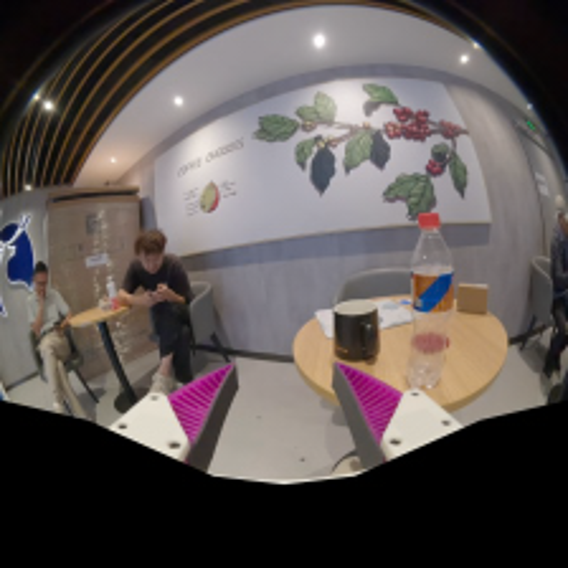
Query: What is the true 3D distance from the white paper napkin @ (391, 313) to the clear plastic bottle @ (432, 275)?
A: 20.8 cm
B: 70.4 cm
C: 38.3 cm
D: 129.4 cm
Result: C: 38.3 cm
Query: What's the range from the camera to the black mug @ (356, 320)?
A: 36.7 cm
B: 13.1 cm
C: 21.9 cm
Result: A: 36.7 cm
